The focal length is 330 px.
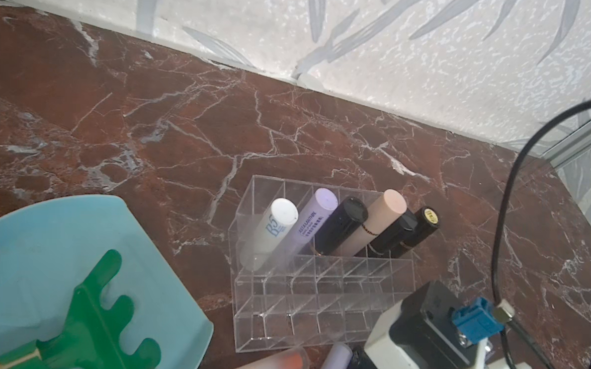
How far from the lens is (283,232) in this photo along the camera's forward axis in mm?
214

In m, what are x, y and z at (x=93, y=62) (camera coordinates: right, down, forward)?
(-0.197, -0.111, 0.325)

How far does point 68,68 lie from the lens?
1.011 ft

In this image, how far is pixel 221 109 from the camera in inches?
14.43

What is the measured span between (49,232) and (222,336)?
13.6 centimetres

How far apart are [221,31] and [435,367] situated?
407 millimetres

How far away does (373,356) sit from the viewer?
0.575ft

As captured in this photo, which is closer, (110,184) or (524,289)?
(110,184)

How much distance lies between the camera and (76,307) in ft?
0.653

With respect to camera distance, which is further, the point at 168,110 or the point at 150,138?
the point at 168,110

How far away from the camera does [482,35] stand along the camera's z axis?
50.0 centimetres

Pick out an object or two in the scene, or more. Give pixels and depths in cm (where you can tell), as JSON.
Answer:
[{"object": "green rake", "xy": [88, 333], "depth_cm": 19.1}, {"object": "teal dustpan", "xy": [17, 276], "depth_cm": 20.1}, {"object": "clear organizer", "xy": [326, 312]}]

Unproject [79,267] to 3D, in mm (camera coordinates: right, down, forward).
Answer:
(-146, 53, 219)

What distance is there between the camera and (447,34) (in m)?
0.488

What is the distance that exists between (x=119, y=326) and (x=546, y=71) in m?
0.691

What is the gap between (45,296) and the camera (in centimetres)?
20.2

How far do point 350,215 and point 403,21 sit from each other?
343 mm

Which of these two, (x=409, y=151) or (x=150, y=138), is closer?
(x=150, y=138)
